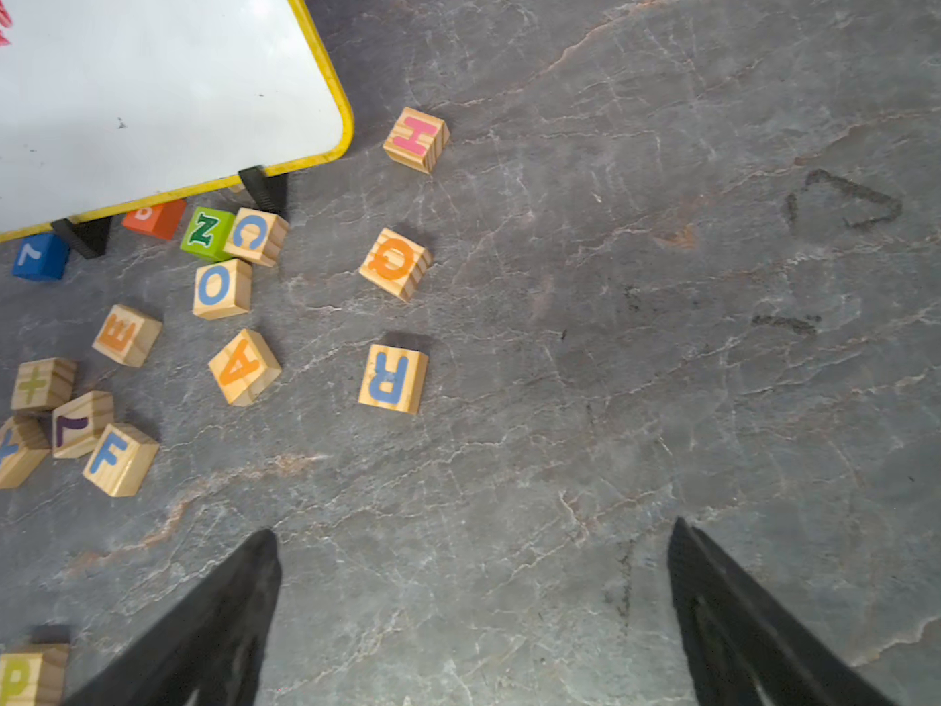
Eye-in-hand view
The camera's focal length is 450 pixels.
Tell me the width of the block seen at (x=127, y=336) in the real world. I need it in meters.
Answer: 0.033 m
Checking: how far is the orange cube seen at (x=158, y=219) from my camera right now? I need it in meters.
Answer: 0.308 m
